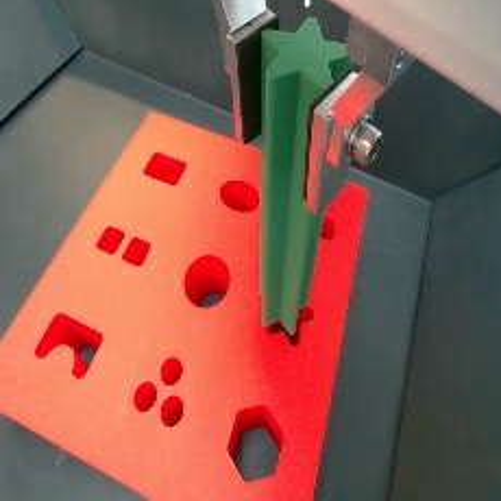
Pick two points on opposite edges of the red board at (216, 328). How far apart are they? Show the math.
Physical size ≈ 22.8 cm
Opposite edges: (48, 266), (334, 372)
Size in pixels = sqrt((334 - 48)^2 + (372 - 266)^2) = 305 px
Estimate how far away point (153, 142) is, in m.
0.330
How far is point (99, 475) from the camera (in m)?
0.247
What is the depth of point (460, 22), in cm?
6.4
